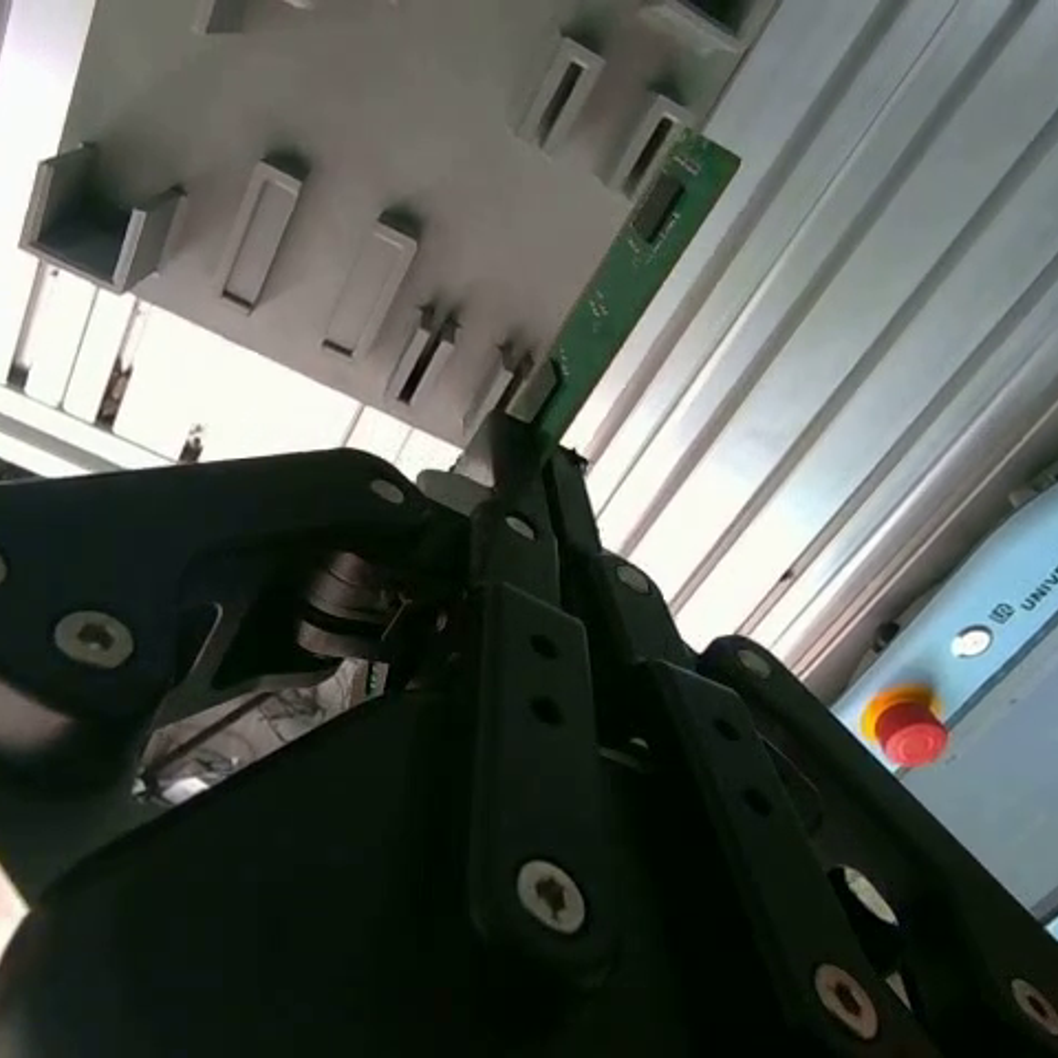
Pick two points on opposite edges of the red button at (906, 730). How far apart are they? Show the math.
Physical size ≈ 3.1 cm
Edge pixels: (887, 708), (933, 761)
Size in the image = √((933 - 887)² + (761 - 708)²) = 70 px
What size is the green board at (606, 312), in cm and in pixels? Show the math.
Physical size ≈ 5.8 cm
Edge pixels: (536, 424), (712, 144)
Size in the image = √((712 - 536)² + (424 - 144)²) = 331 px
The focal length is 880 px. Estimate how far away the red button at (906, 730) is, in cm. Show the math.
Depth = focal length × physical size / size in the image = 880 × 3.1 / 70 = 39.0 cm
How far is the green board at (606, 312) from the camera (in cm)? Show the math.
Depth = focal length × physical size / size in the image = 880 × 5.8 / 331 = 15.4 cm
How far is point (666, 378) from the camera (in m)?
0.372
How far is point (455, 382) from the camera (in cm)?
36.5
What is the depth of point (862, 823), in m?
0.103
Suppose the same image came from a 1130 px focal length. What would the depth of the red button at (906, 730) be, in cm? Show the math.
Depth = focal length × physical size / size in the image = 1130 × 3.1 / 70 = 50.0 cm
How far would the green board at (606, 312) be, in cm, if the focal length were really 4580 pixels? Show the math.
Depth = focal length × physical size / size in the image = 4580 × 5.8 / 331 = 80.3 cm
